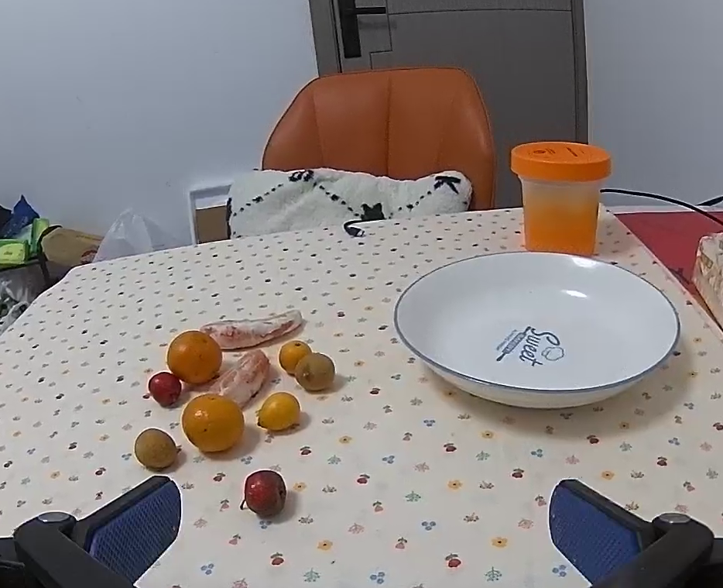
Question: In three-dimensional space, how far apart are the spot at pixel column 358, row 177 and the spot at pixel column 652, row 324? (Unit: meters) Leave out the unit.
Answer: 0.752

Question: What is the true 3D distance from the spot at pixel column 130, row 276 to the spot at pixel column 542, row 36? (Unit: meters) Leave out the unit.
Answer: 1.597

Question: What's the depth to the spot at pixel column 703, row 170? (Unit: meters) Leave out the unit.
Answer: 1.165

